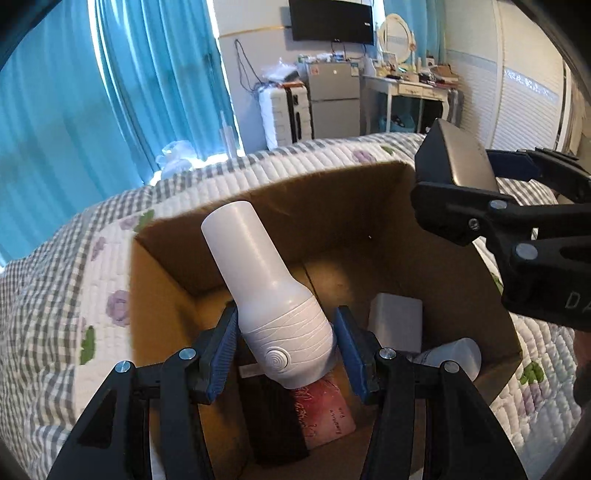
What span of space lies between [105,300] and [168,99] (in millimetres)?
1906

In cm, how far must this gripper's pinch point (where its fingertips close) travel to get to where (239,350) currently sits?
7.0

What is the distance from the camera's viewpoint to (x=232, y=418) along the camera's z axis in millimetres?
142

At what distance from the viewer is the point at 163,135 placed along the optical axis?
61.53 inches

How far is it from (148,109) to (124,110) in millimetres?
218

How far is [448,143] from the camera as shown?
8.3 centimetres

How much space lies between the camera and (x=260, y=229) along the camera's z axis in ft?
0.38

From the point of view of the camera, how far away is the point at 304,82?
1.23 metres

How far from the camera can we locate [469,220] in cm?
6.7

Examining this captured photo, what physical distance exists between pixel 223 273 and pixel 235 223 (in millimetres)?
26

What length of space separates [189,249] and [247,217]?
2.70 inches

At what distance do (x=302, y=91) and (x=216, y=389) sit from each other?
1611 millimetres

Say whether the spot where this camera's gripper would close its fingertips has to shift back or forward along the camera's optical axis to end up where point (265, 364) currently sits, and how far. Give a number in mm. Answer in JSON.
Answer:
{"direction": "back", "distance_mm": 35}

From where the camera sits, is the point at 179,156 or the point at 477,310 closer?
the point at 477,310

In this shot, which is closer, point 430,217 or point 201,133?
point 430,217

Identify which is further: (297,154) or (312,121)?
(312,121)

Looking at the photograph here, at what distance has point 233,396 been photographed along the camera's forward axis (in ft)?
0.50

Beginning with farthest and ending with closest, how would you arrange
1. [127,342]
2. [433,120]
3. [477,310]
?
1. [433,120]
2. [127,342]
3. [477,310]

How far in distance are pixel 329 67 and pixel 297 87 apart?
290 millimetres

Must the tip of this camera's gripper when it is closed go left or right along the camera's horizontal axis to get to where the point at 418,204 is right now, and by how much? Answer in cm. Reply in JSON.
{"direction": "right", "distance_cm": 6.2}

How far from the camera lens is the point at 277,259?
4.49 inches

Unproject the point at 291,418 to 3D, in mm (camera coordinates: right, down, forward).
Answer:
(4, 124, 139)

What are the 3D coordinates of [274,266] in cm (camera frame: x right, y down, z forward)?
(-0.6, 0.6, 11.0)

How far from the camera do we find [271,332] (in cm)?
9.4

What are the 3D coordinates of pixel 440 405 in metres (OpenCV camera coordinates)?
(0.050, 0.050, 0.048)

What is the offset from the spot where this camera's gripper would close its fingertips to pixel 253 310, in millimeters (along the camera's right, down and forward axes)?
(-15, -9, -30)

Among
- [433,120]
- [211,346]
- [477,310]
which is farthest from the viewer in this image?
[433,120]
